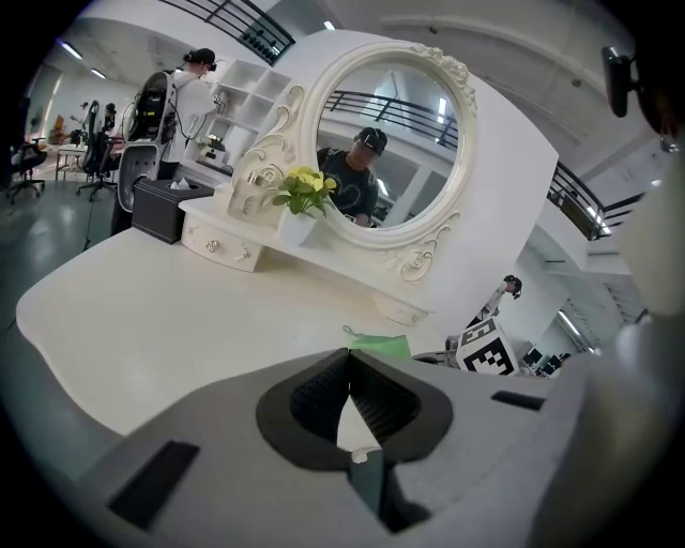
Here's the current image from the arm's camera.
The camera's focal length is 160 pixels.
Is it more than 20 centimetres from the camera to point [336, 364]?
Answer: no
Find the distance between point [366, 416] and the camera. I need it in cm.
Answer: It's roughly 8.4 centimetres from the lens.
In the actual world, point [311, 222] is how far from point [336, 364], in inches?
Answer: Around 10.8 inches.
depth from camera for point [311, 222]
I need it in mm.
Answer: The camera is 308 millimetres from point [311, 222].
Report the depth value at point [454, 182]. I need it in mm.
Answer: Around 446 millimetres.
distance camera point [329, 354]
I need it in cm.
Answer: It's about 9.6 centimetres away.
